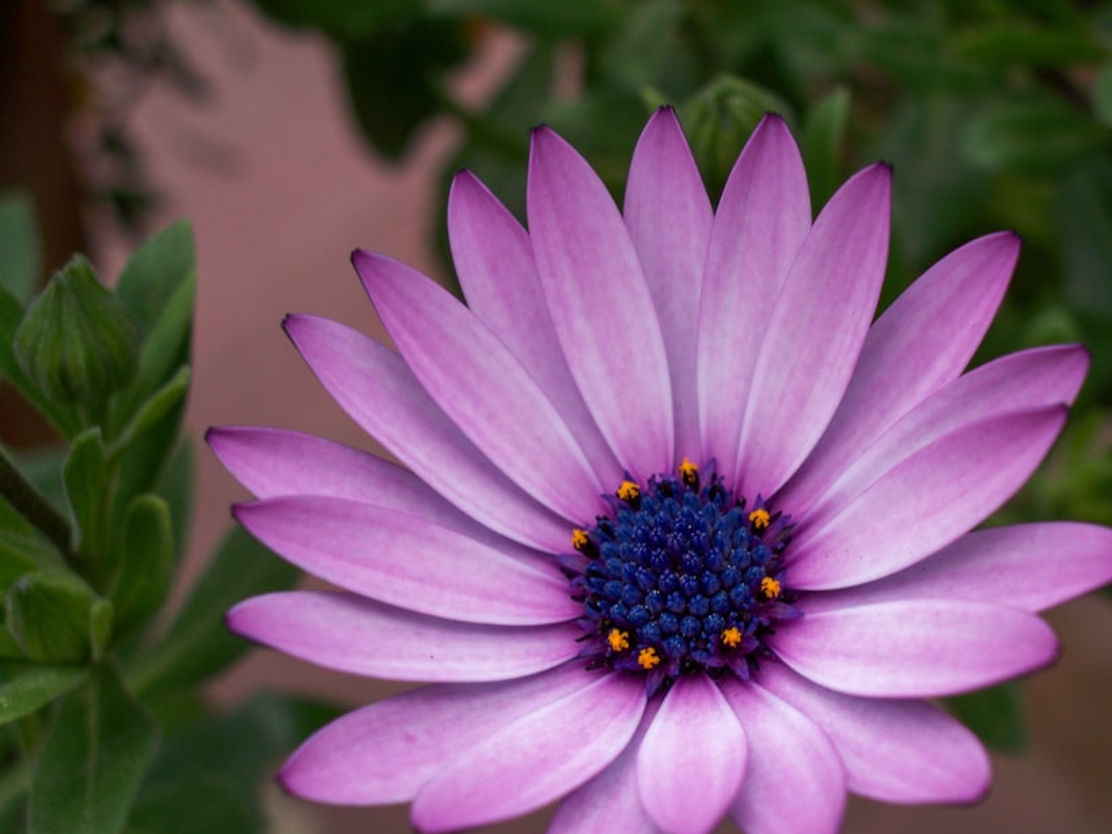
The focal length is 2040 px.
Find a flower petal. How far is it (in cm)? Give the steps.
Location: (747, 279)
Endpoints: (709, 455), (780, 118)
Span in the image = sqrt((780 - 709)^2 + (455 - 118)^2) = 344 px
Physical span ≈ 2.3 cm
Depth = focal length * physical span / span in the image = 2040 * 2.3 / 344 = 13.6 cm
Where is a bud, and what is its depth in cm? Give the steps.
Location: (78, 340)
Endpoints: (72, 258), (84, 409)
Span in the image = sqrt((84 - 72)^2 + (409 - 258)^2) = 151 px
Physical span ≈ 1.1 cm
Depth = focal length * physical span / span in the image = 2040 * 1.1 / 151 = 14.9 cm
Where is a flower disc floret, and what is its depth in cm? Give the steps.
Location: (680, 579)
Endpoints: (580, 622), (789, 533)
Span in the image = sqrt((789 - 580)^2 + (622 - 533)^2) = 227 px
Physical span ≈ 1.7 cm
Depth = focal length * physical span / span in the image = 2040 * 1.7 / 227 = 15.3 cm
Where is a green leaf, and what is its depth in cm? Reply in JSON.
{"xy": [91, 772], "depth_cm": 14.8}
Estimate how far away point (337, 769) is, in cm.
12.7
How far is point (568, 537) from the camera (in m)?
0.152
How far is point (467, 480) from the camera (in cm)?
14.3
